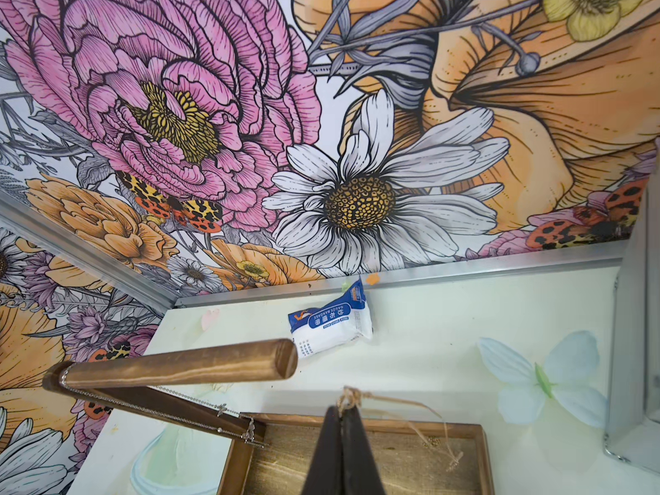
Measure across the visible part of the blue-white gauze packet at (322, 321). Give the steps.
Physical size ≈ 12.1 cm
Edge pixels: (291, 330), (368, 308)
Size in the image = √((368 − 291)² + (330 − 308)²) = 80 px
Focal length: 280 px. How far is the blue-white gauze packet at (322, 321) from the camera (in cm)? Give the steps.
Depth = focal length × physical size / size in the image = 280 × 12.1 / 80 = 42.4 cm
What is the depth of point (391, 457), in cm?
30.1
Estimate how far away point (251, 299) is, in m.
0.589
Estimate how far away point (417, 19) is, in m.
0.205
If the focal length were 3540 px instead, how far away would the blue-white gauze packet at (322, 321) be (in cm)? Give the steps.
Depth = focal length × physical size / size in the image = 3540 × 12.1 / 80 = 535.4 cm
